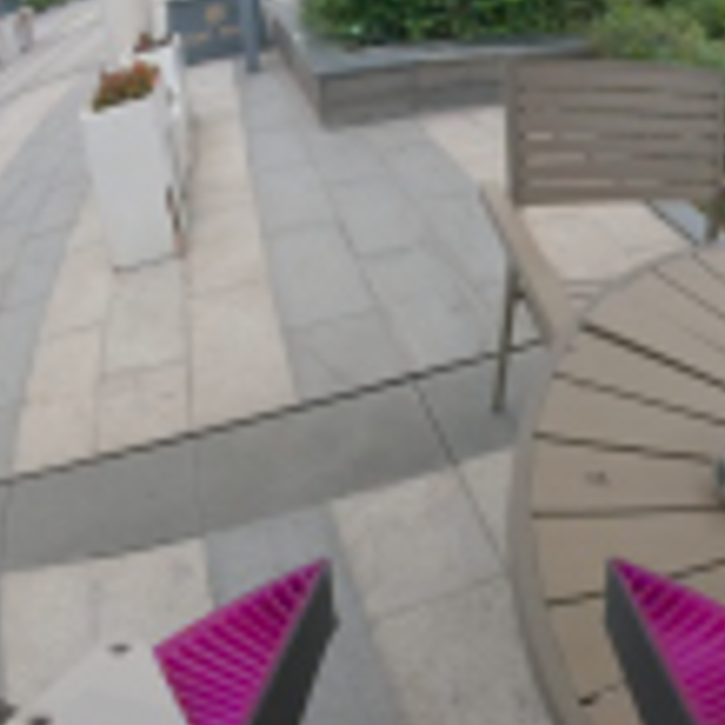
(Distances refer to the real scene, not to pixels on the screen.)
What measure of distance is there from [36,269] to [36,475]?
1.193 metres

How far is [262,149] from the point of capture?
9.787 ft

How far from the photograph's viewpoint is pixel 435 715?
1.028 meters

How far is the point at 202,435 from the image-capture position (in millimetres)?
1596

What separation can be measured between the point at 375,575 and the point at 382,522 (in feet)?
0.462

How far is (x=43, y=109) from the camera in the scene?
14.440 ft

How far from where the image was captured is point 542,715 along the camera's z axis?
98.7cm

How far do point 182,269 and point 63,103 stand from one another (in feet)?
11.850

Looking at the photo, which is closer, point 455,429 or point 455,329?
point 455,429

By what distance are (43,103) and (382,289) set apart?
479.1 centimetres

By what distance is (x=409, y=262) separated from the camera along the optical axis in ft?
6.844

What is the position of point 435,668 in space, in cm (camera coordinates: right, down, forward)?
(12.8, 64.3, 109.8)

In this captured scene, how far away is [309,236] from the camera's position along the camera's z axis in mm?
2289

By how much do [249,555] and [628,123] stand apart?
1276 millimetres

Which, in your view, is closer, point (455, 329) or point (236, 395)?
point (236, 395)

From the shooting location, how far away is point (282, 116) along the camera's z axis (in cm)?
336.1

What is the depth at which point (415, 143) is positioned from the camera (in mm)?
2864

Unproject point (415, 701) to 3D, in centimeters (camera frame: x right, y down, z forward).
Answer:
(8.0, 70.0, 105.4)

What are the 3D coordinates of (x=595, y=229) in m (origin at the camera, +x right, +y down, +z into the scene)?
(0.910, -0.533, 2.136)

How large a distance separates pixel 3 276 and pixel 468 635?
2.475m

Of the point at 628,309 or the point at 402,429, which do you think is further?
the point at 402,429

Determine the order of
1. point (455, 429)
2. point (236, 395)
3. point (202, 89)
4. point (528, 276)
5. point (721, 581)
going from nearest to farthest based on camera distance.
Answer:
point (721, 581) < point (528, 276) < point (455, 429) < point (236, 395) < point (202, 89)

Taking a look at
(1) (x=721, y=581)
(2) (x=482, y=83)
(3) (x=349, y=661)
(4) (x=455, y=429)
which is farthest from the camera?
(2) (x=482, y=83)
